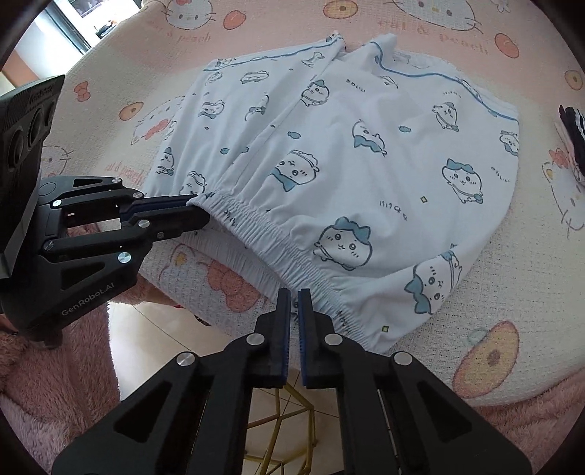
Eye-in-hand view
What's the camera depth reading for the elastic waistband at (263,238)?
Approximately 130 millimeters
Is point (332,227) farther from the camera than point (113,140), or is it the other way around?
Point (113,140)
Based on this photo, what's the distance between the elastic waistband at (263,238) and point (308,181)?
Approximately 47 millimeters
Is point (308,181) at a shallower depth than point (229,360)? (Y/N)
N
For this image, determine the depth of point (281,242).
Approximately 130 millimeters
